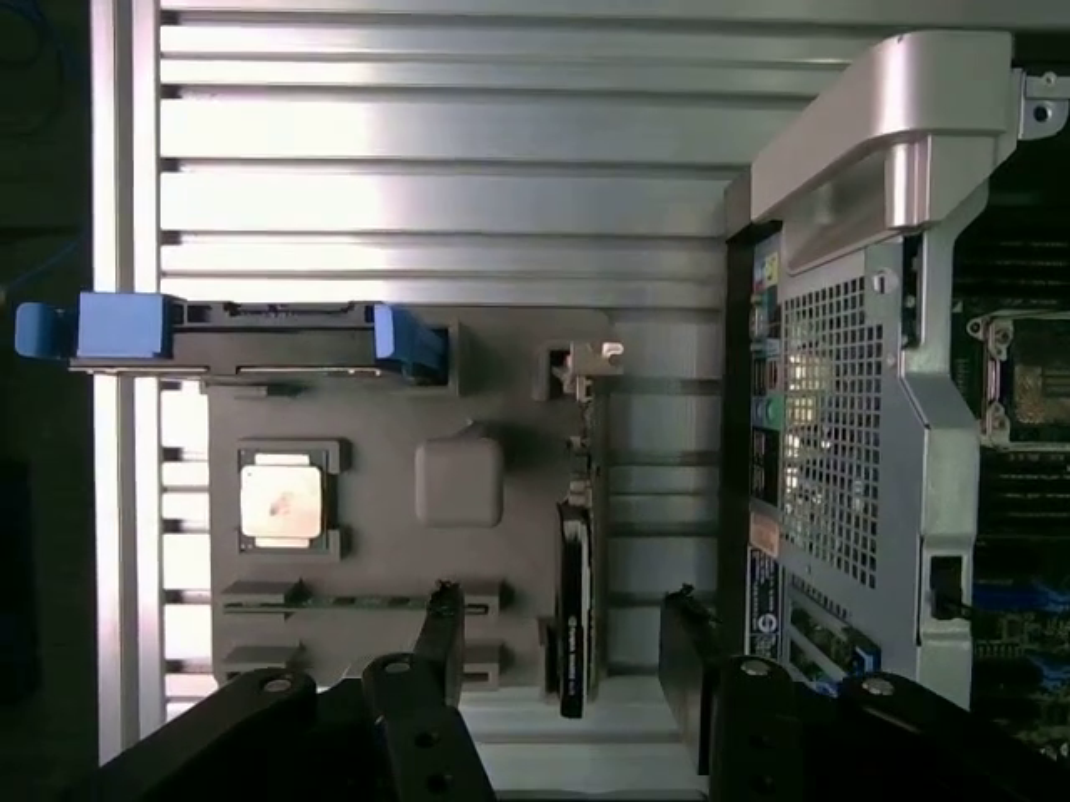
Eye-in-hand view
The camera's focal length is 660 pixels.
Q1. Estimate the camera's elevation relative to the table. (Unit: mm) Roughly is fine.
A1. approx. 365 millimetres

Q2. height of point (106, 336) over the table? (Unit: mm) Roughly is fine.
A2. approx. 161 millimetres

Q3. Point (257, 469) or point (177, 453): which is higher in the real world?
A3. point (257, 469)

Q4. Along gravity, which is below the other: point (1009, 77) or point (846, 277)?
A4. point (846, 277)

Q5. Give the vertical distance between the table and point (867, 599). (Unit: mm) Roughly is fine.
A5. approx. 137 millimetres

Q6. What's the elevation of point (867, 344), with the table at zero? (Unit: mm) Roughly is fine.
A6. approx. 132 millimetres

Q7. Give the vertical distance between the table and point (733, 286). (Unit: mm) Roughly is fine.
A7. approx. 17 millimetres

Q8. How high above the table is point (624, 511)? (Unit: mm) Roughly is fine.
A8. approx. 0 millimetres

